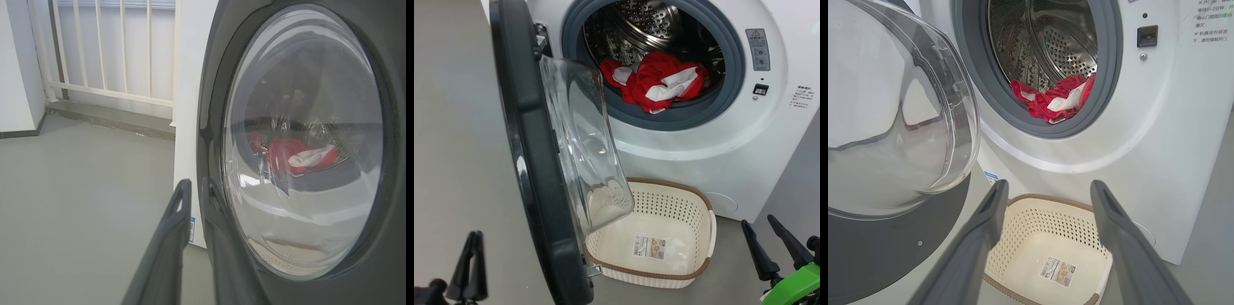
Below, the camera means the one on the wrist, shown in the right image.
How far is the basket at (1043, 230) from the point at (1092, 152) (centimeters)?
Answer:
Approximately 29.0 centimeters.
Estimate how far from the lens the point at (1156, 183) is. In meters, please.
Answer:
I'd say 0.303 meters.
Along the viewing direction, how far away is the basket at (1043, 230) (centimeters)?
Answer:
I'd estimate 55.1 centimeters.
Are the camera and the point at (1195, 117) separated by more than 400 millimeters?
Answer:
no
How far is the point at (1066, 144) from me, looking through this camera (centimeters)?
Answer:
39.8 centimeters, roughly.
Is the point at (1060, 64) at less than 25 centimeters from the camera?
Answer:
no
